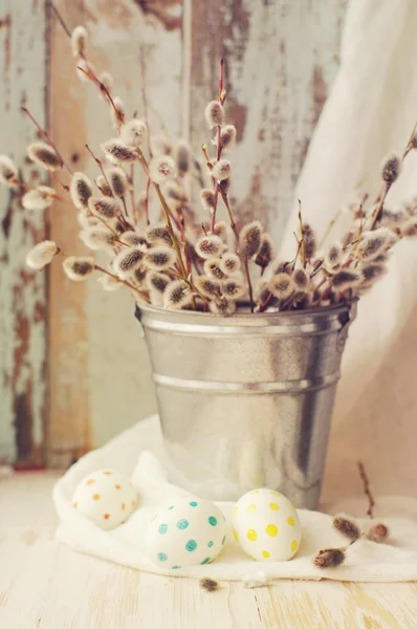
**Question:** I want to know how far the thin twig @ (219, 147) is from the fallen willow sprig on table @ (353, 530). Measure in centimeters. Roughly is fine. Just the number.
**Answer:** 28

**Question:** Could you tell me the width of the easter egg @ (185, 534) (centimeters)? Roughly is fine. Just the number.
**Answer:** 4

**Question:** need width of the metal bucket
Measure in centimeters. Roughly is fine. Just the number.
**Answer:** 17

**Question:** The galvanized bucket rim: how long (centimeters)? Roughly is fine. Just the number.
**Answer:** 16

